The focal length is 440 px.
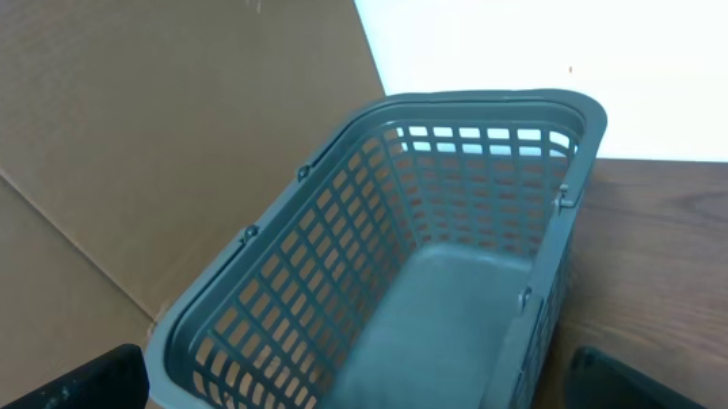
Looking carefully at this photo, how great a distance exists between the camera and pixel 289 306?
48.7 cm

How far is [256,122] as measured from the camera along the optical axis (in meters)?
0.626

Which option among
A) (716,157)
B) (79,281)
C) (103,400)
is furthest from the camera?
(716,157)

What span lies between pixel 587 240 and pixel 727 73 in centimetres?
28.4

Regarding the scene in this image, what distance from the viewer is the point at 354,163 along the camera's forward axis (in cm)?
57.5

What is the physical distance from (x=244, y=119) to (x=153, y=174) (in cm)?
15.2

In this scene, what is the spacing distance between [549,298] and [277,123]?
47.0cm

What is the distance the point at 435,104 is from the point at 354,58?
0.314 metres

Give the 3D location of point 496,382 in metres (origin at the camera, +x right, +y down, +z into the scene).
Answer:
(0.078, 0.105, 0.258)

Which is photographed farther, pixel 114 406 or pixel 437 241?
pixel 437 241

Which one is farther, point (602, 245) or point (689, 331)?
point (602, 245)

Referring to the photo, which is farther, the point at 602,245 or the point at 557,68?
the point at 557,68

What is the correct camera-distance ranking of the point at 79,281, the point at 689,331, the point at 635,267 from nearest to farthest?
the point at 79,281
the point at 689,331
the point at 635,267

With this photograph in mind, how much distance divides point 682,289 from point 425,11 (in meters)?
0.557

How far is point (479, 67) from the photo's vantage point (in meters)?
0.768

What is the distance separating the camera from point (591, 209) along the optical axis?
69.1 cm

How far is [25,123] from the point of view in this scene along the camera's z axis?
0.401 m

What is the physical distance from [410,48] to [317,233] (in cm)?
44.1

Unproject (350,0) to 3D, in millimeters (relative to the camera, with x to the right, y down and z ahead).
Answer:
(-24, -353, 768)

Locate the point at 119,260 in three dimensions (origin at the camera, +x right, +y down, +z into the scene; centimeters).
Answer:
(-27.5, 6.3, 48.4)

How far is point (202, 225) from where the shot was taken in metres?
0.568

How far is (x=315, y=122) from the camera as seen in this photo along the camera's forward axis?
725 mm

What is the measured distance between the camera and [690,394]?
0.460 meters
